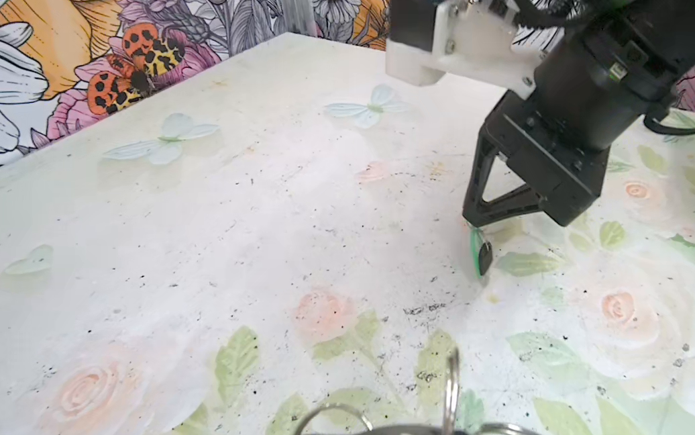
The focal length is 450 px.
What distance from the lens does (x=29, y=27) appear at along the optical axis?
0.609 m

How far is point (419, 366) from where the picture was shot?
12.20 inches

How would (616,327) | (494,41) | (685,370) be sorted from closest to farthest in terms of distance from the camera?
(494,41), (685,370), (616,327)

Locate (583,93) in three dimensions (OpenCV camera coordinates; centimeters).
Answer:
(12.0, -5.9, 20.9)

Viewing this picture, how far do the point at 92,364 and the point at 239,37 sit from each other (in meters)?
0.619

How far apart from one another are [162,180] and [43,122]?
219 mm

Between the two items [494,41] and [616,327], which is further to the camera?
[616,327]

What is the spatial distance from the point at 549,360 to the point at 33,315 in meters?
0.388

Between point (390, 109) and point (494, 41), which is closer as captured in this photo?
point (494, 41)

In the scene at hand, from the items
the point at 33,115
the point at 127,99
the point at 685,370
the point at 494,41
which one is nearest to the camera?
the point at 494,41

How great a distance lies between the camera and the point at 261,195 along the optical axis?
1.602 feet

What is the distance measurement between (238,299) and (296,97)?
13.62 inches

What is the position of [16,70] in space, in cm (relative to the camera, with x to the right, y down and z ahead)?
(-36.5, -15.8, 61.1)

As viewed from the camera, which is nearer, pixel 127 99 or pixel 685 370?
pixel 685 370

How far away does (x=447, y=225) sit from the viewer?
41.2 centimetres

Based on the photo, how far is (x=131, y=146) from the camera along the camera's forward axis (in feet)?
1.953

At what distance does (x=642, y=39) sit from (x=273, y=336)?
295mm

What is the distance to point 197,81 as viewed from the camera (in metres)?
0.721

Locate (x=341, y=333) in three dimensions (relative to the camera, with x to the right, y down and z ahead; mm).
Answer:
(-1, 80, 343)

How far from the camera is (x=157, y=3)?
0.716 meters

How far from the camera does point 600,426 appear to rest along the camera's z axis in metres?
0.254

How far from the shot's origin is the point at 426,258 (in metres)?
0.384

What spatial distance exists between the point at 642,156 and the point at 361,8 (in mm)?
572
